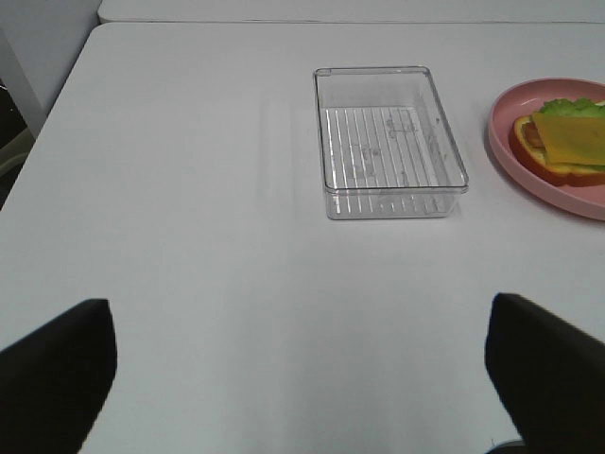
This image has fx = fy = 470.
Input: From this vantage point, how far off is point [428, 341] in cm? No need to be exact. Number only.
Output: 38
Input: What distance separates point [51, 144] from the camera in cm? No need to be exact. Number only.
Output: 52
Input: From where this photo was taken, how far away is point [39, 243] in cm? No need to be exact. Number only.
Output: 44
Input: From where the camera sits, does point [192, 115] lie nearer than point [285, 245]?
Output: no
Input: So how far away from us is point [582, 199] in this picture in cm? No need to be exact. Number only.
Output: 44
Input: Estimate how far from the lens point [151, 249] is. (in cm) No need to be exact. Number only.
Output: 43
